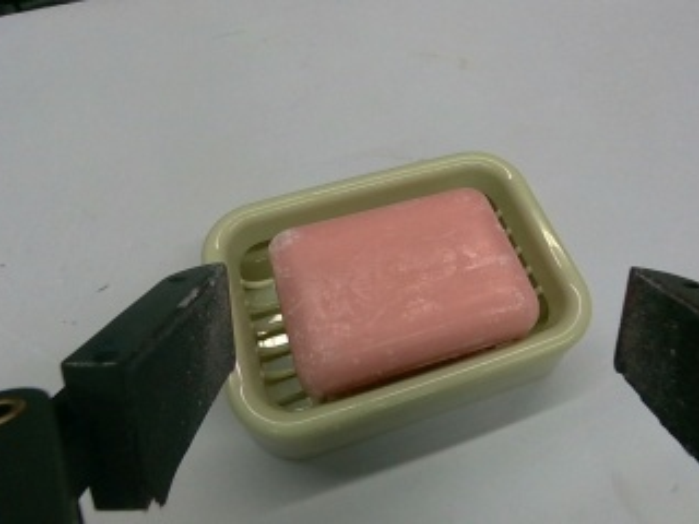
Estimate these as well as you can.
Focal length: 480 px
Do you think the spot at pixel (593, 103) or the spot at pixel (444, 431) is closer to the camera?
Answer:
The spot at pixel (444, 431).
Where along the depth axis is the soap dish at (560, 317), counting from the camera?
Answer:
6.1 inches.
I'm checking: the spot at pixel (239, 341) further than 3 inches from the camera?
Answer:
Yes.
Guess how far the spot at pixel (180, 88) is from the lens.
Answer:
9.8 inches.
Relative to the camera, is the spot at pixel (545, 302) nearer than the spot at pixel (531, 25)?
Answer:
Yes.
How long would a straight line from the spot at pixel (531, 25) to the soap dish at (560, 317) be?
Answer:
7.9 inches.
